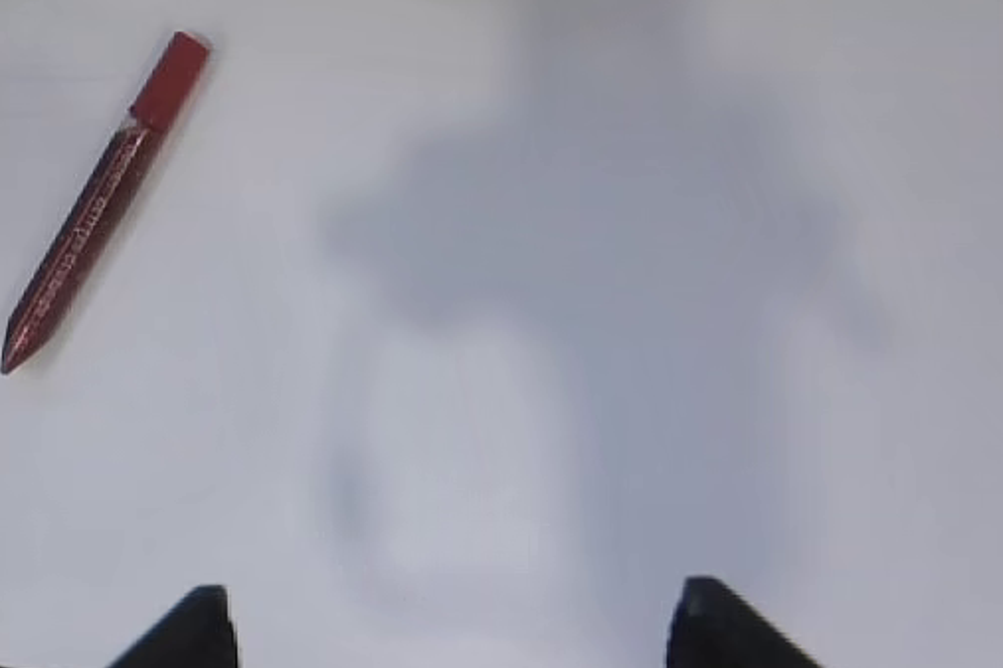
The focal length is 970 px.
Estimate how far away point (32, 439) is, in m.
0.34
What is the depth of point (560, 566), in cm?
33.1
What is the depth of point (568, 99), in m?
0.33
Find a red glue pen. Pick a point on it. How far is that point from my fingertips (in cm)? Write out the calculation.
Where the fingertips would meet: at (448, 609), depth: about 12.1 cm
Red glue pen: at (97, 206), depth: about 32.8 cm
Forward = object depth - fingertip depth = 32.8 - 12.1 = 20.7 cm
Right of the fingertips: about -12.0 cm
Down from the fingertips: about -9.2 cm
Distance = sqrt(forward^2 + right^2 + down^2) = sqrt(20.7^2 + (-12.0)^2 + (-9.2)^2) = 25.6 cm
